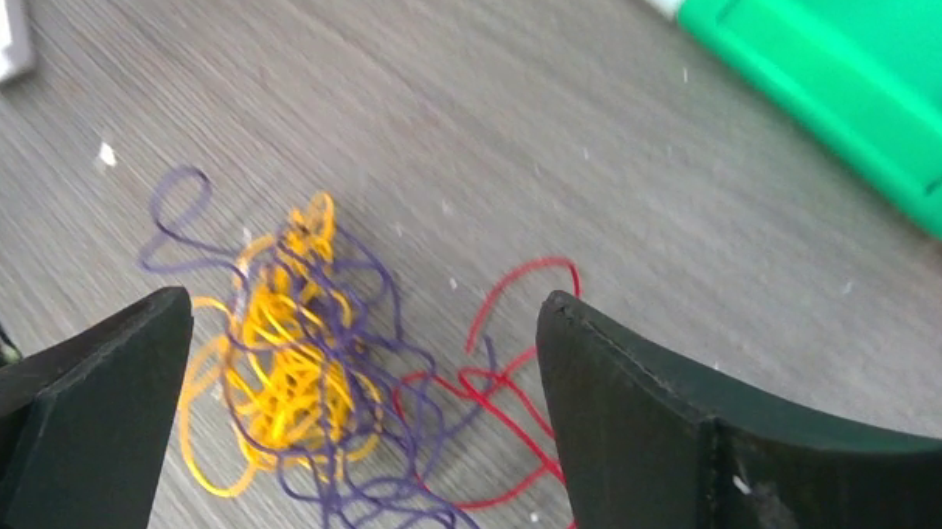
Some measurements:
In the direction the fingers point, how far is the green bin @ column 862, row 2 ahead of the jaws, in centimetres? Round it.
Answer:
16 centimetres.
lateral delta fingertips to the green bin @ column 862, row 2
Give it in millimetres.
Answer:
Right by 201 millimetres.
